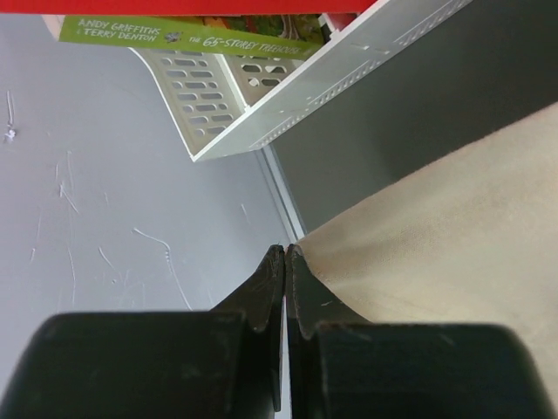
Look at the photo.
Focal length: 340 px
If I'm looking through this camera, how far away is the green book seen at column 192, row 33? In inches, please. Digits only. 7.4
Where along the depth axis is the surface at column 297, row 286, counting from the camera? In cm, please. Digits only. 9.6
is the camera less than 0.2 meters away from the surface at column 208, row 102 no
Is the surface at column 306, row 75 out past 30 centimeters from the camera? no
